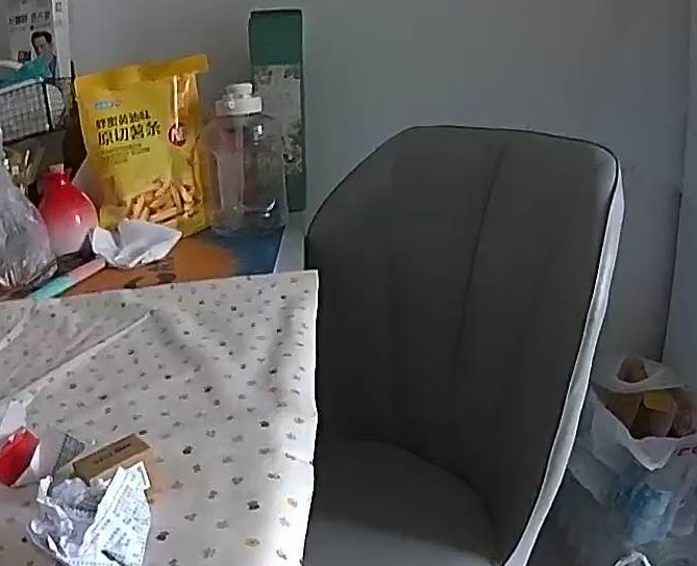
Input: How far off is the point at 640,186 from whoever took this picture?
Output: 45 inches.
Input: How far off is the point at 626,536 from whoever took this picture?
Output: 38 inches.
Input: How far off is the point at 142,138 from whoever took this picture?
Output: 36 inches.
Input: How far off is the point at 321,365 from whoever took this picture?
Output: 38 inches.
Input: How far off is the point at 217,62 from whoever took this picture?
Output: 43 inches.
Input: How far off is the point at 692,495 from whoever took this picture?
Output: 39 inches.
